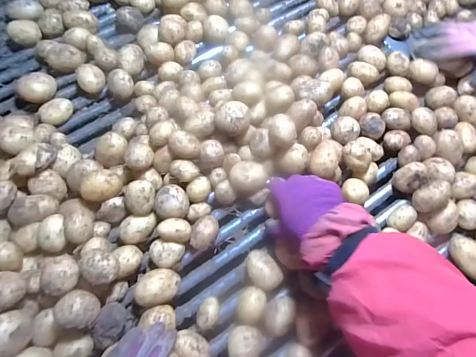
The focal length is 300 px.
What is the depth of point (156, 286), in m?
0.40
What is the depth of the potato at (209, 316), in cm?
42.5
